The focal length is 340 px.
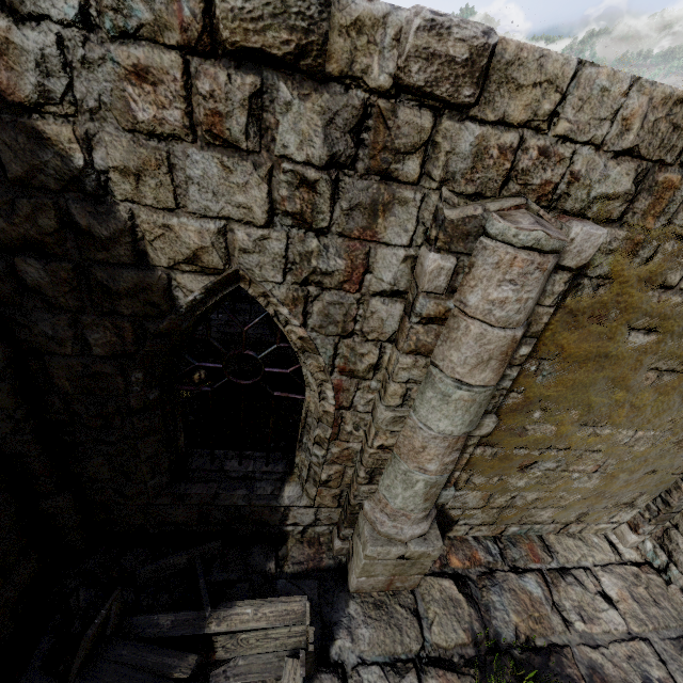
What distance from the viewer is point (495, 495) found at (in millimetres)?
5129

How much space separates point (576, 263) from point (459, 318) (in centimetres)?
103

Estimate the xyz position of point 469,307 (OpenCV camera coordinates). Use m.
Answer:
(1.03, -0.27, 2.75)

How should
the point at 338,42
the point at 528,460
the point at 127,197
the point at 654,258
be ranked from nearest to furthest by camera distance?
the point at 338,42
the point at 127,197
the point at 654,258
the point at 528,460

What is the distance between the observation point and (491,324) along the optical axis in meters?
2.72

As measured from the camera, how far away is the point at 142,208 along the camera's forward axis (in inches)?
97.1

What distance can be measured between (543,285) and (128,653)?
5.52 meters

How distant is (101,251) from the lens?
261cm

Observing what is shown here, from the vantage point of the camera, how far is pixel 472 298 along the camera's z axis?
8.91 feet

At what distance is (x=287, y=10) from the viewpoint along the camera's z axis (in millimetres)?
1922

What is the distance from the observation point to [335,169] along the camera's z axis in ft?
8.03

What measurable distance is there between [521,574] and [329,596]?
3.09 m

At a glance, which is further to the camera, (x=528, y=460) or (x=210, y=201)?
(x=528, y=460)

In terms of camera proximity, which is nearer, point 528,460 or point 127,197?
point 127,197

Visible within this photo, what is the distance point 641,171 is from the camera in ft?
8.77

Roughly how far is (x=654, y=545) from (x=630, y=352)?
186 inches

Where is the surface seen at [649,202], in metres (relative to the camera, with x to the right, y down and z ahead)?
(2.54, -1.15, 2.82)

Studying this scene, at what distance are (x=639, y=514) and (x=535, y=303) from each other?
5840mm

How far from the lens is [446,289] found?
278 cm

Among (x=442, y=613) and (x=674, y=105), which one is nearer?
(x=674, y=105)

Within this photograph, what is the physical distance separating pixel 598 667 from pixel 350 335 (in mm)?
5665

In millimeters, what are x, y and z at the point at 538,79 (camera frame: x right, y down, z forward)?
(1306, -1738, 2266)

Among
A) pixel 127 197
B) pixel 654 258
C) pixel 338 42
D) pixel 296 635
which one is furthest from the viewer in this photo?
pixel 296 635
